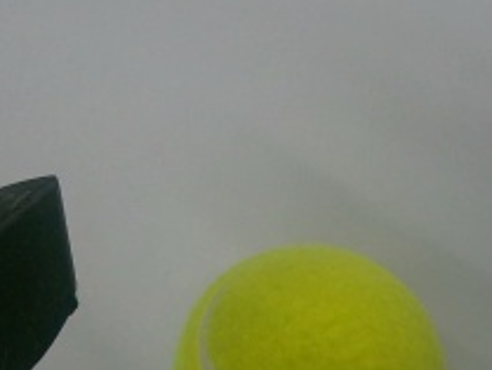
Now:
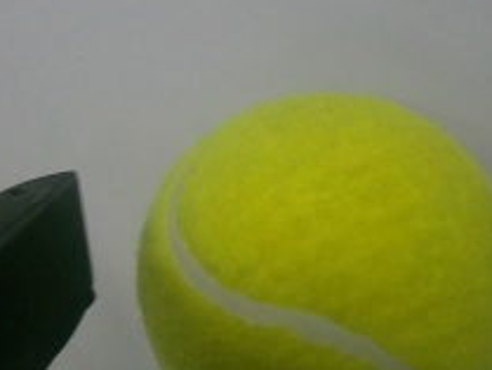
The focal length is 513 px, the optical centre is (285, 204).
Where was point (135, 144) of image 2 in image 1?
[161, 246]
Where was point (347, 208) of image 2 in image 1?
[322, 351]
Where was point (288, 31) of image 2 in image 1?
[287, 156]
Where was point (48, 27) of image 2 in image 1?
[89, 137]
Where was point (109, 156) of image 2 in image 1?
[139, 255]
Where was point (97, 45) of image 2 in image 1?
[130, 157]
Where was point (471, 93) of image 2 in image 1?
[431, 218]
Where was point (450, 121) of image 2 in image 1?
[414, 241]
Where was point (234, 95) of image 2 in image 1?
[242, 208]
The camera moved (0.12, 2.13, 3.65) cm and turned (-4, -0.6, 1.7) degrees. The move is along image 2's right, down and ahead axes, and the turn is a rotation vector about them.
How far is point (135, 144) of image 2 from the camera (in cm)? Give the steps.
In image 1: (161, 246)
Lens distortion: small
With the camera's turn undone = (161, 246) rotated by (4, 0.6, -1.7) degrees = (168, 214)
Parallax in y = 214 - 144 = 70 px
Pixels from centre = 214 - 204 = 10 px
Depth = (focal length * move down - pixels from centre * move ahead) / parallax = (513 * 2.13 - 10 * 3.65) / 70 = (1092.69 - 36.5) / 70 = 1056.19 / 70 = 15.1 cm
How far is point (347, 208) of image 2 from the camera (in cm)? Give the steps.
In image 1: (322, 351)
Lens distortion: small
With the camera's turn undone = (322, 351) rotated by (4, 0.6, -1.7) degrees = (330, 312)
Parallax in y = 312 - 208 = 104 px
Pixels from centre = 312 - 204 = 108 px
Depth = (focal length * move down - pixels from centre * move ahead) / parallax = (513 * 2.13 - 108 * 3.65) / 104 = (1092.69 - 394.2) / 104 = 698.49 / 104 = 6.7 cm
